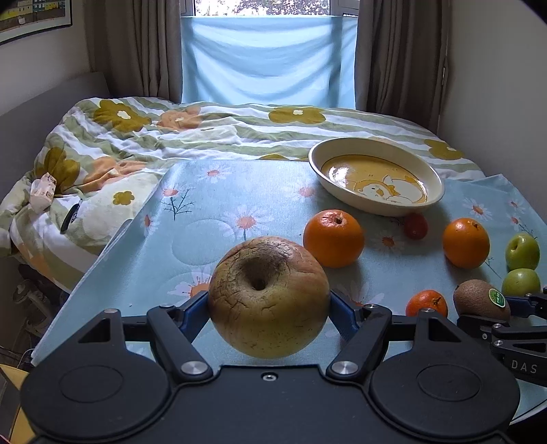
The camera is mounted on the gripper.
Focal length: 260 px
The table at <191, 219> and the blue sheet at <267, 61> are 149.2 centimeters apart.
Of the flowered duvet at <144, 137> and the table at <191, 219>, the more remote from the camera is the flowered duvet.
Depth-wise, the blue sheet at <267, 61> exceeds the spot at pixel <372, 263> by 108.5 centimeters.
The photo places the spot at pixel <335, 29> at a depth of 113.7 centimeters.
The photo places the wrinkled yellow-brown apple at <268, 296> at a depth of 11.8 centimeters.
